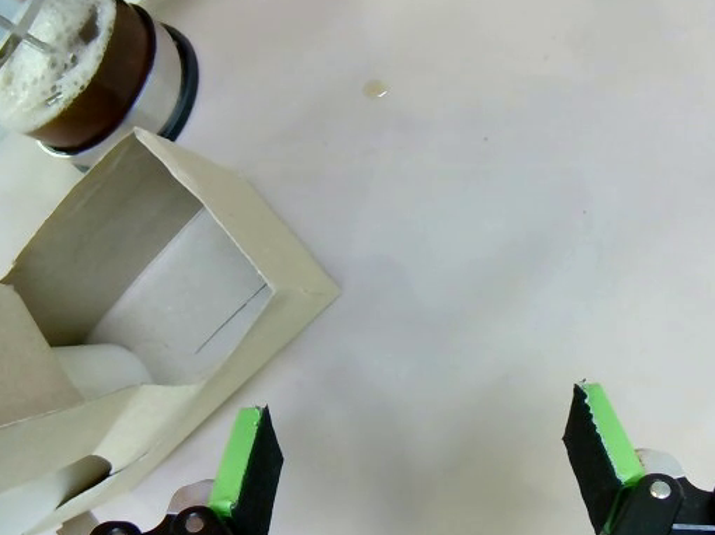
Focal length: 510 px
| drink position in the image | (77,88) |
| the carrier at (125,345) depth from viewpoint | 11 inches |
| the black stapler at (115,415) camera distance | not in this picture |
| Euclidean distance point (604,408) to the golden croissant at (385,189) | no golden croissant in this image |
